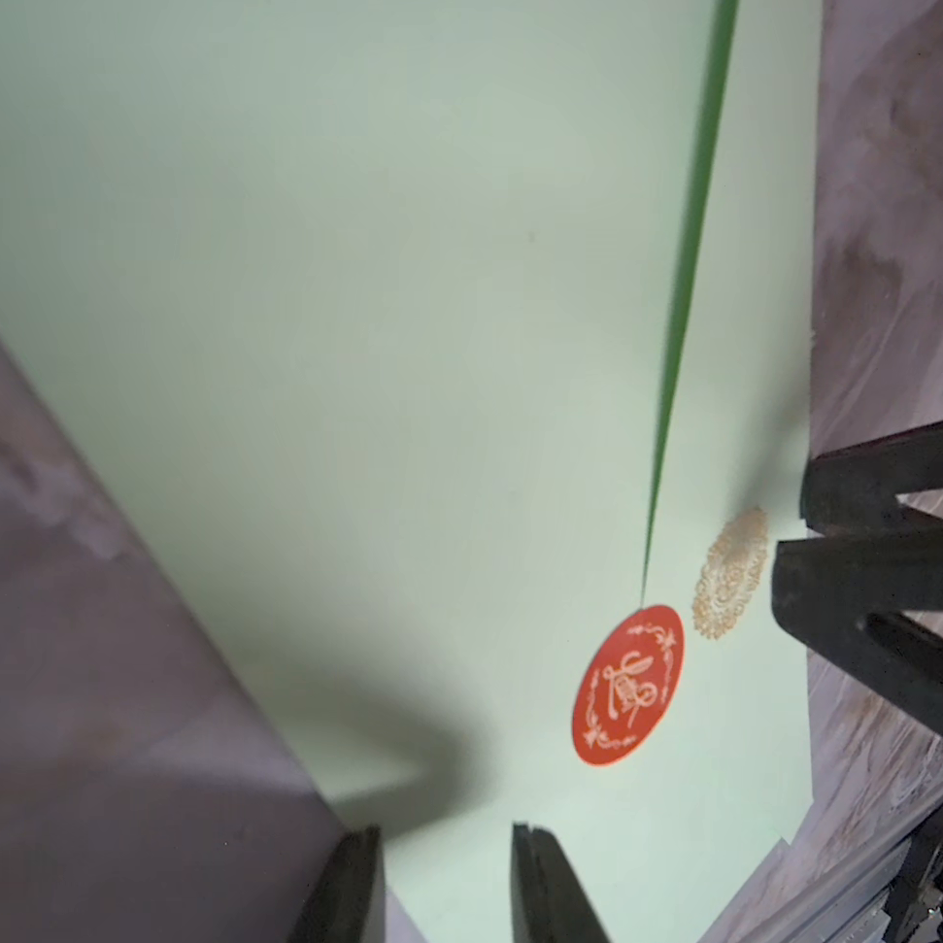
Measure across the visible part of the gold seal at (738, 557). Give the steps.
Physical span ≈ 2.6 cm
Edge pixels: (702, 634), (761, 509)
Span in pixels = √((761 - 702)² + (634 - 509)²) = 138 px
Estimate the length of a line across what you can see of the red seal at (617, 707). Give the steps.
Physical span ≈ 3.1 cm
Edge pixels: (589, 764), (668, 606)
Span in pixels = √((668 - 589)² + (764 - 606)²) = 177 px
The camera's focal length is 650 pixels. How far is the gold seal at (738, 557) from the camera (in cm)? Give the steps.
Distance from the camera = focal length × physical span / span in pixels = 650 × 2.6 / 138 = 12.2 cm
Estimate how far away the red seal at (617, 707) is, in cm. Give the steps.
Distance from the camera = focal length × physical span / span in pixels = 650 × 3.1 / 177 = 11.4 cm
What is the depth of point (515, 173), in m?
0.074
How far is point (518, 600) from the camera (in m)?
0.097
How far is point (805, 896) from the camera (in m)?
0.238
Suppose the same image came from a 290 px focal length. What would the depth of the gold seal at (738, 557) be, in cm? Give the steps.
Distance from the camera = focal length × physical span / span in pixels = 290 × 2.6 / 138 = 5.5 cm
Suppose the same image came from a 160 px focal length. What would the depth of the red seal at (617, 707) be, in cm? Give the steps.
Distance from the camera = focal length × physical span / span in pixels = 160 × 3.1 / 177 = 2.8 cm
